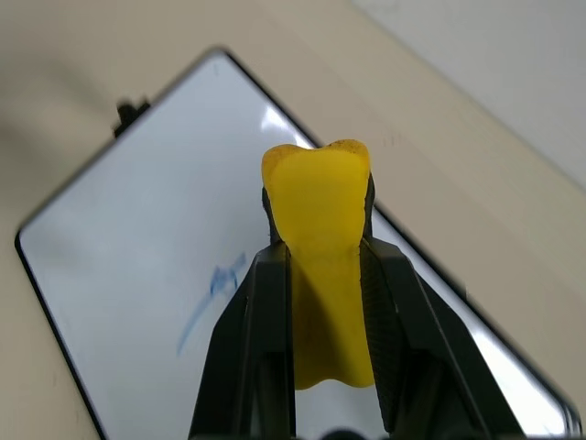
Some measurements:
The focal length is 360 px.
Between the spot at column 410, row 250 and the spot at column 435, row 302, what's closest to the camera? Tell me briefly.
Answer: The spot at column 435, row 302 sits closer.
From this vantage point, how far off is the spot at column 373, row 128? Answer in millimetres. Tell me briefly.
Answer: I'd say 234 mm.
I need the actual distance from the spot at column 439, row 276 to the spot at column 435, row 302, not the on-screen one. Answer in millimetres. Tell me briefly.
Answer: The distance is about 138 mm.
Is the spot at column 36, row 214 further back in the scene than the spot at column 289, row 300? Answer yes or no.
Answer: Yes.
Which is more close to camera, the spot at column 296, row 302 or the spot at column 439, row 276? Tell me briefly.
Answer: I'd say the spot at column 296, row 302.
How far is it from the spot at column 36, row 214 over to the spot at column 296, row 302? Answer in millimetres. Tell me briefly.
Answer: 249 mm or so.
